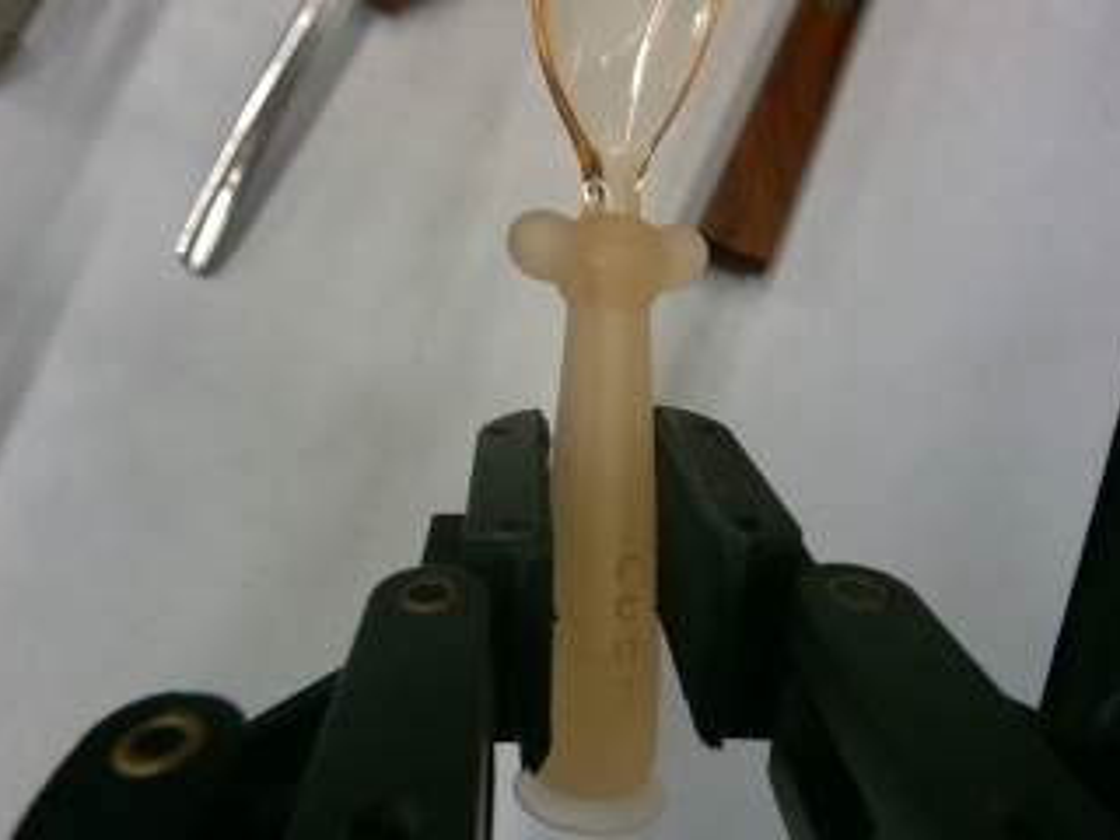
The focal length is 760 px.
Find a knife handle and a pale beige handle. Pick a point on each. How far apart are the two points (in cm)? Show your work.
Knife handle: pixel (743, 222), depth ≈ 15.1 cm
Pale beige handle: pixel (610, 257), depth ≈ 8.4 cm
Offset across the image ≈ 3.9 cm
Depth offset = 15.1 - 8.4 = 6.7 cm
Total distance = sqrt(offset across the image^2 + depth offset^2) = sqrt(3.9^2 + 6.7^2) = 7.8 cm
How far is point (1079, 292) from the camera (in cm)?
15.8
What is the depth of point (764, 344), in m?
0.16
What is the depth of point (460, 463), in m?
0.15
